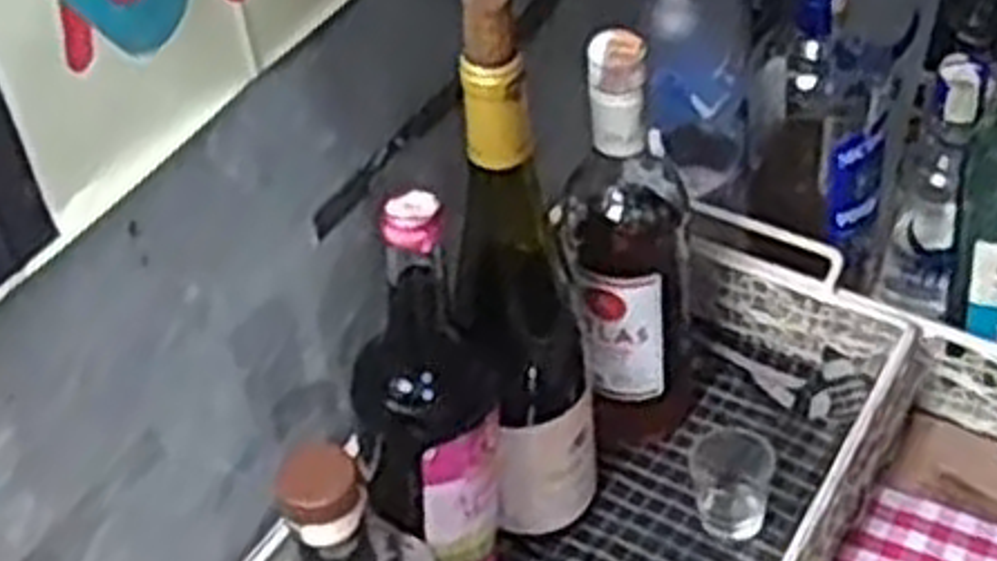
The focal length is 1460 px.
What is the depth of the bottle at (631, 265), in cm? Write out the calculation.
Opposite edges: (589, 41), (671, 432)
Actual size ≈ 22.9 cm
Size in the image = √((671 - 589)² + (432 - 41)²) = 400 px
Distance from the camera = focal length × actual size / size in the image = 1460 × 22.9 / 400 = 83.6 cm
